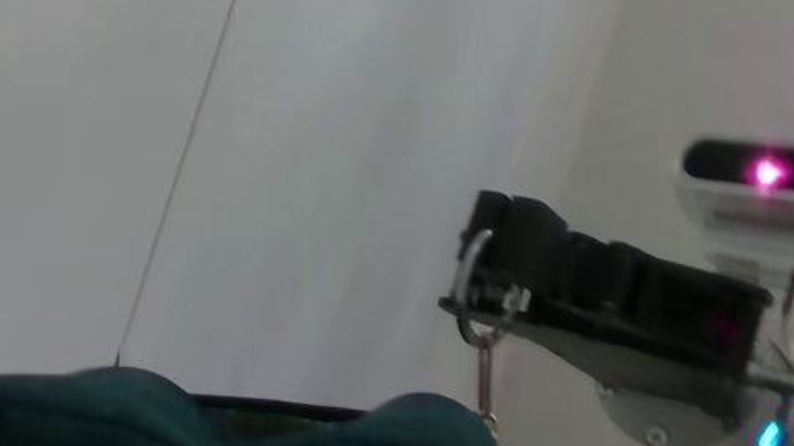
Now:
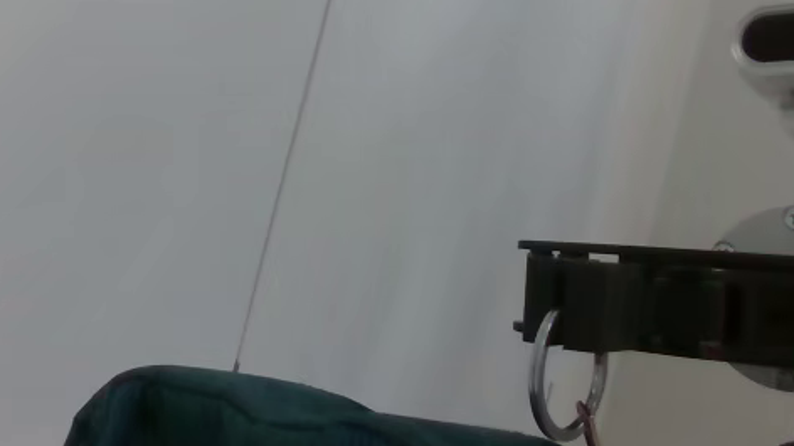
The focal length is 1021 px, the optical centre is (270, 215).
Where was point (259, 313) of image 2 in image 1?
[144, 309]
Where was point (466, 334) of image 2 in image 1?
[352, 343]
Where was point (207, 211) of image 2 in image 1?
[95, 203]
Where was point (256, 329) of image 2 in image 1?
[139, 324]
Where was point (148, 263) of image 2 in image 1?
[31, 251]
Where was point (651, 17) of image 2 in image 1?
[547, 50]
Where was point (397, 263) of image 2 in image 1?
[286, 269]
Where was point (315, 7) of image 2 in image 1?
[215, 10]
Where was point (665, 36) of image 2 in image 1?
[559, 68]
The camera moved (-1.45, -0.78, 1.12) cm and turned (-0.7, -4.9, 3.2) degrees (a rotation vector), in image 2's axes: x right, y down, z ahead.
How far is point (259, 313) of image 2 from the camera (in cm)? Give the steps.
Match in image 1: (144, 309)
Lens distortion: small
Corrected for the turn = (144, 309) rotated by (0.7, 4.9, -3.2) degrees = (237, 300)
Disparity in x = 237 - 259 = -22 px
Pixels from centre = 237 - 270 = -33 px
Depth = (focal length * move right - pixels from centre * move ahead) / disparity = (1021 * (-1.45) - (-33) * 1.12) / (-22) = (-1480.45 - (-36.96)) / (-22) = -1443.49 / (-22) = 65.6 cm
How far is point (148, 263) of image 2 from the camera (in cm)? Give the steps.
Match in image 1: (31, 251)
Lens distortion: small
Corrected for the turn = (31, 251) rotated by (0.7, 4.9, -3.2) degrees = (124, 249)
Disparity in x = 124 - 148 = -24 px
Pixels from centre = 124 - 270 = -146 px
Depth = (focal length * move right - pixels from centre * move ahead) / disparity = (1021 * (-1.45) - (-146) * 1.12) / (-24) = (-1480.45 - (-163.52)) / (-24) = -1316.93 / (-24) = 54.9 cm
